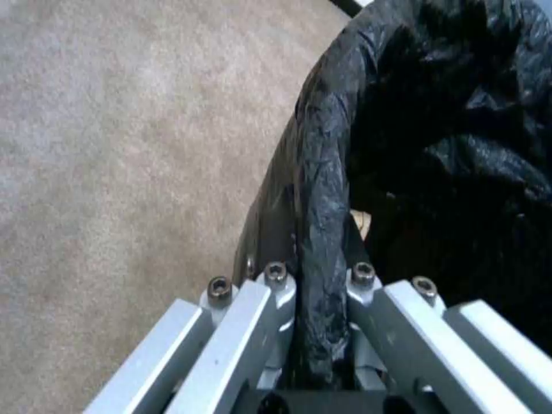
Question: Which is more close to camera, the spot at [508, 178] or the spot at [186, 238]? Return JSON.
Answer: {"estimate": "spot at [508, 178]"}

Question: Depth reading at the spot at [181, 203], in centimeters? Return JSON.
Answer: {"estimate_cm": 45.5}

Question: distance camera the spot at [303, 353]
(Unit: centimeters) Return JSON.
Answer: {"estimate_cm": 8.1}

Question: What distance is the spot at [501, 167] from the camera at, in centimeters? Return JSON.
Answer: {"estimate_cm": 18.9}

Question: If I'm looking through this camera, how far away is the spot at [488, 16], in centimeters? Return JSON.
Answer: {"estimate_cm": 14.3}

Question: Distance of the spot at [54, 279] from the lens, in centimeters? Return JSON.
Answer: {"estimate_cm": 33.3}

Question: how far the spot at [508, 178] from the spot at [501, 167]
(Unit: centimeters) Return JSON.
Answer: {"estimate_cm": 0.7}

